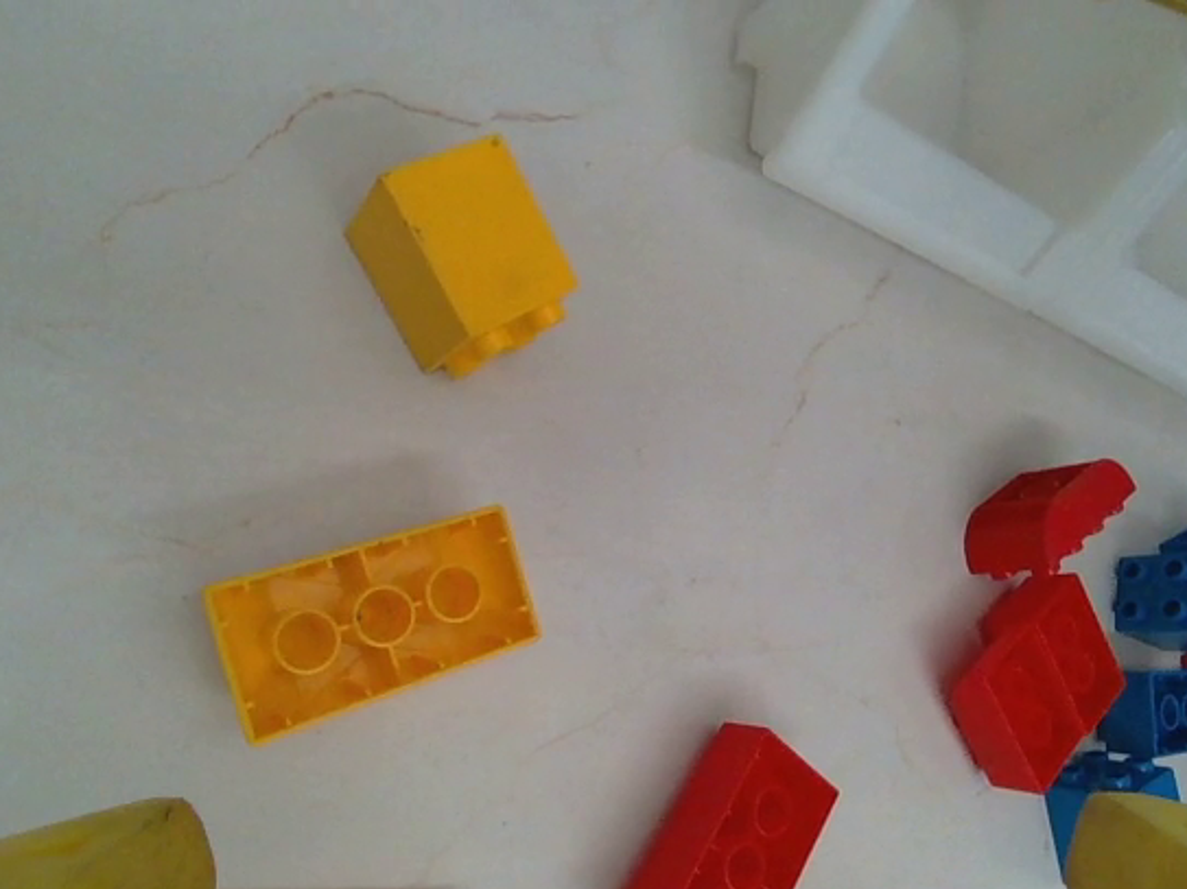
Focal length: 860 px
Q1. Depth of the flat yellow plate from the viewer? No need to be exact. Tell me briefly.
A1. Depth: 18cm.

Q2. Tell me the width of the yellow cube in the real world. No need to be exact. Tell me briefly.
A2. Close to 4cm.

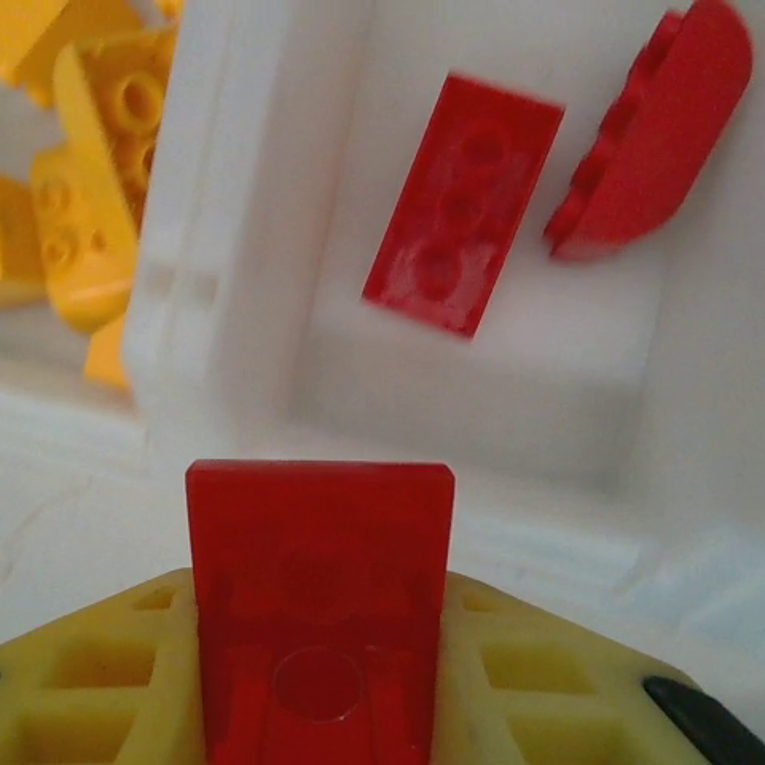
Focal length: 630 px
Q3. Depth of the red brick from the viewer? No need to be exact. Tell me briefly.
A3. Depth: 8cm.

